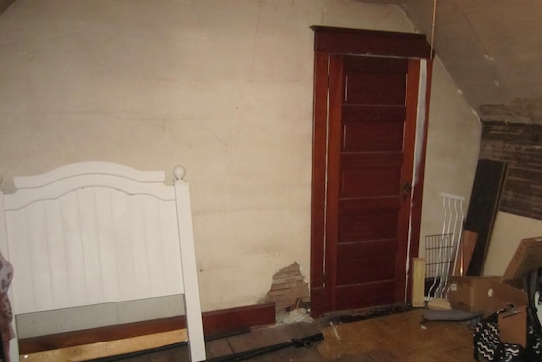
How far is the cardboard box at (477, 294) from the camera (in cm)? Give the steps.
Edges: (451, 280), (499, 280)
True size ≈ 35.1 cm
Apparent size = 499 - 451 = 48 px
Focal length ≈ 470 px
Distance from the camera = focal length * true size / apparent size = 470 * 35.1 / 48 = 343.7 cm
